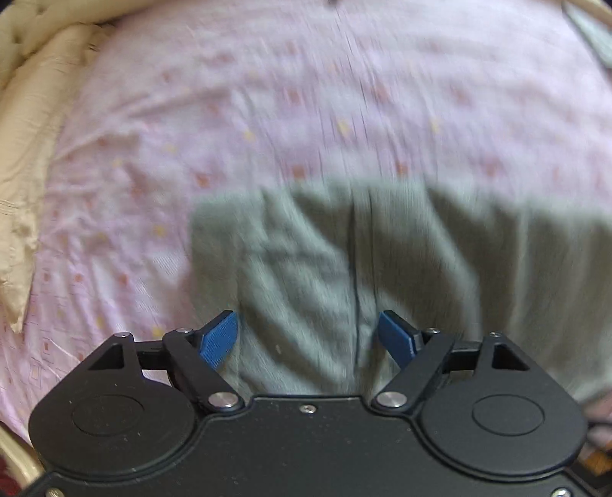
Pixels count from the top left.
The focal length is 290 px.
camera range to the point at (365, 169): 20.6 centimetres
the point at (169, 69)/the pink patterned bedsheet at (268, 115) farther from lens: The point at (169, 69)
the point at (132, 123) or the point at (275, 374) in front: The point at (275, 374)
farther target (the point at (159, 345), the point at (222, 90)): The point at (222, 90)
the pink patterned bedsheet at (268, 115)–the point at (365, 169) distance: 10.1 centimetres
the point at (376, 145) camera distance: 21.0 centimetres
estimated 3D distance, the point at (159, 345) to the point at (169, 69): 34.5 centimetres
